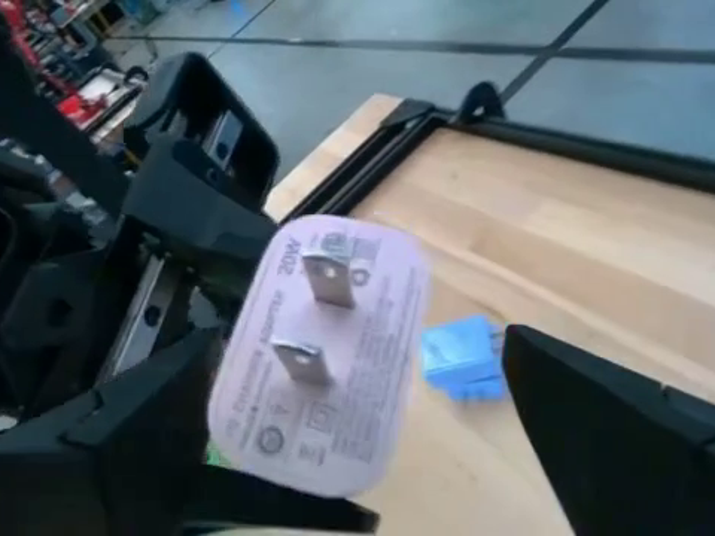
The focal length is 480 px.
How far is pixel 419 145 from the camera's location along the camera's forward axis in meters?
0.670

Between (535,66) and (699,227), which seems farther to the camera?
(535,66)

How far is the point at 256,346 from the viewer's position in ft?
0.313

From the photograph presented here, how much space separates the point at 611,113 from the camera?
1.769 metres

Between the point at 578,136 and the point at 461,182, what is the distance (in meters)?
0.131

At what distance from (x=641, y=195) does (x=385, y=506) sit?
358 mm

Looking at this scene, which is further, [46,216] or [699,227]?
[699,227]

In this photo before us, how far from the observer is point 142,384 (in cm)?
7.3

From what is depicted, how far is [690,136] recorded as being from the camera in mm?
1561

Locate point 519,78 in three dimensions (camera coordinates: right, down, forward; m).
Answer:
(0.688, -0.814, 2.112)

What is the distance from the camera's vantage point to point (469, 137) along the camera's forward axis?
0.630 metres

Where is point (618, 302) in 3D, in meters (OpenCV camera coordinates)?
(0.211, 0.028, 0.406)

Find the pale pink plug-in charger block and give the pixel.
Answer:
(319,350)

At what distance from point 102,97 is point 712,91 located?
7.177 feet

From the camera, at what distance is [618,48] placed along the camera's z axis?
6.450 feet

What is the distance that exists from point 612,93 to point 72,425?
212.2 cm

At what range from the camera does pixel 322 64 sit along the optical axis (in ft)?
10.401

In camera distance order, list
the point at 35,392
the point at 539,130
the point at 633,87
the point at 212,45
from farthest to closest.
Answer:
1. the point at 212,45
2. the point at 633,87
3. the point at 539,130
4. the point at 35,392
